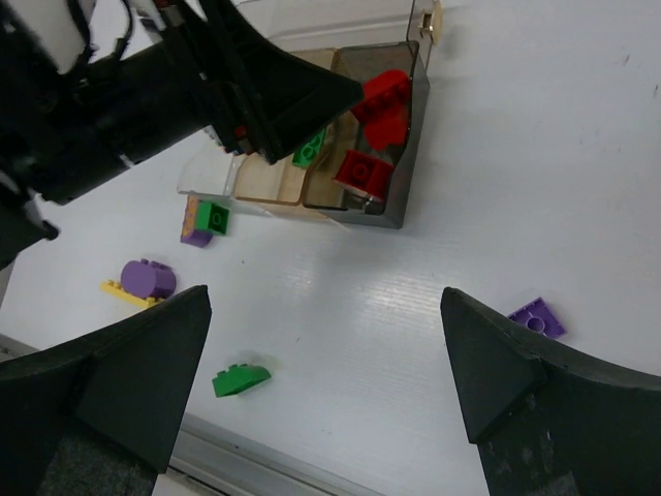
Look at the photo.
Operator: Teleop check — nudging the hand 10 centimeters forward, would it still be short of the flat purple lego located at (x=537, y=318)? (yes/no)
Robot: no
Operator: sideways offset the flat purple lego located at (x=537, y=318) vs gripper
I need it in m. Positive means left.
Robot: -0.154
